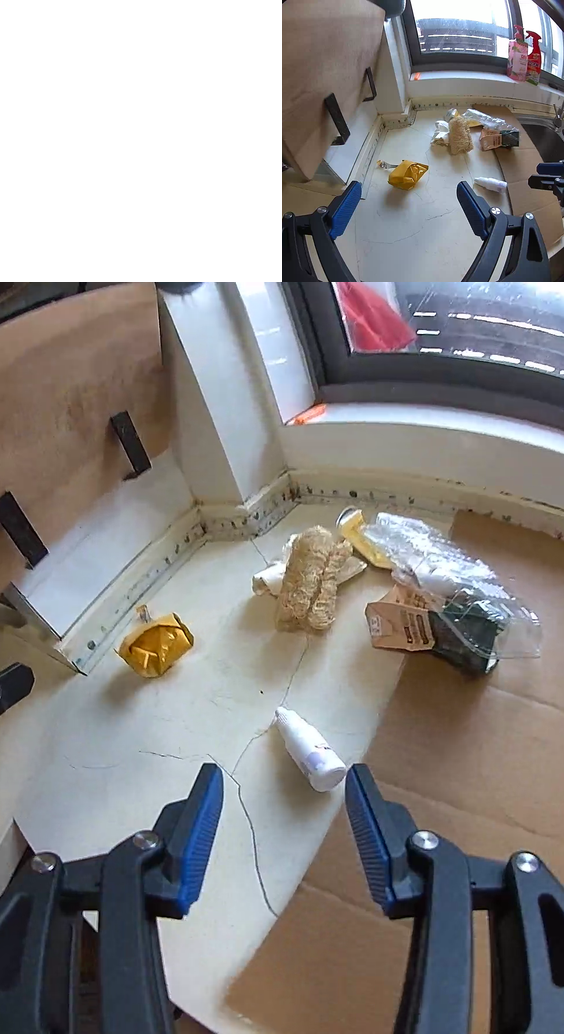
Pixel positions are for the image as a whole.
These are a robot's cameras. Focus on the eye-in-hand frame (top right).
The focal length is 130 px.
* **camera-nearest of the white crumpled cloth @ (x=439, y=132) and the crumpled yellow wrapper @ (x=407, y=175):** the crumpled yellow wrapper
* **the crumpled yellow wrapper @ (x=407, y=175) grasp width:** 7 cm
